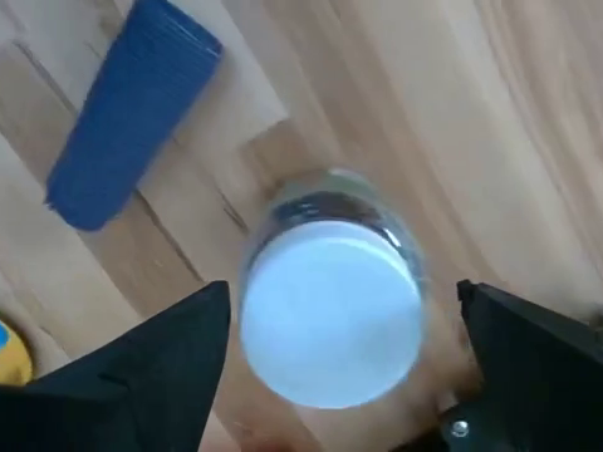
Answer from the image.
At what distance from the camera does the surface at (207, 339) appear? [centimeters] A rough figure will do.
9

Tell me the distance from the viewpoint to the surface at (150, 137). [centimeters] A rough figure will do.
18

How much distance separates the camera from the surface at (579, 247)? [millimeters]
216

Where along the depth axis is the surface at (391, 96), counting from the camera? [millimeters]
203

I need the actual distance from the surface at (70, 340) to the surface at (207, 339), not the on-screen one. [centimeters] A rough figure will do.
19

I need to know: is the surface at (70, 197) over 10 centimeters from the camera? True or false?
True.

